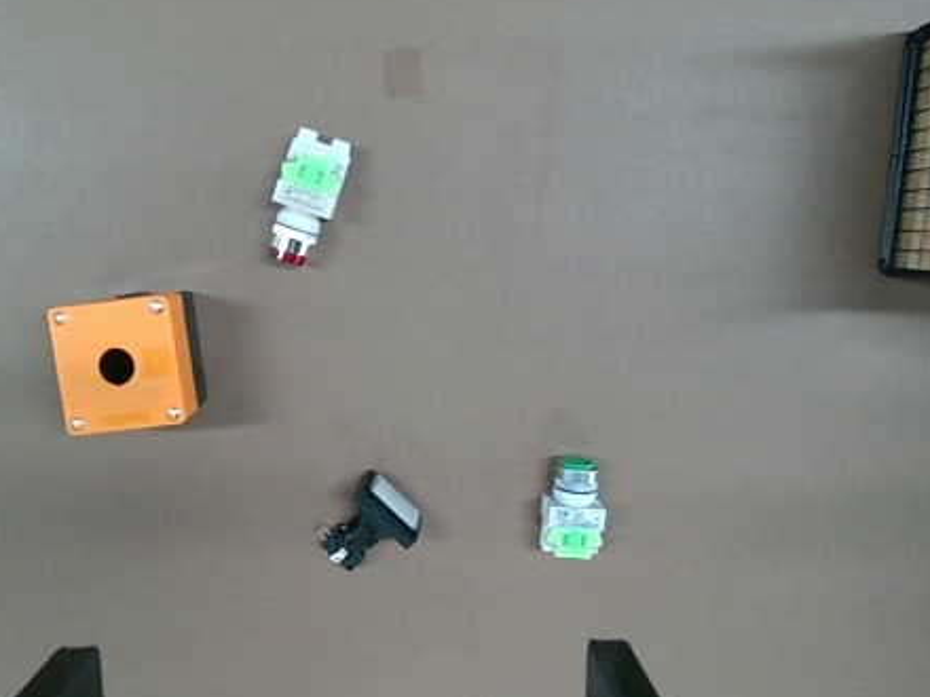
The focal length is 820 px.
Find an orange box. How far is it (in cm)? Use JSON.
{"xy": [125, 351], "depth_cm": 49.2}
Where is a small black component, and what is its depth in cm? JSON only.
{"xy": [387, 514], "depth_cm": 52.9}
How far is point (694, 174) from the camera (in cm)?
53.4
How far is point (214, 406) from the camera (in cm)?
55.1
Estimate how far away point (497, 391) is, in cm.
55.2
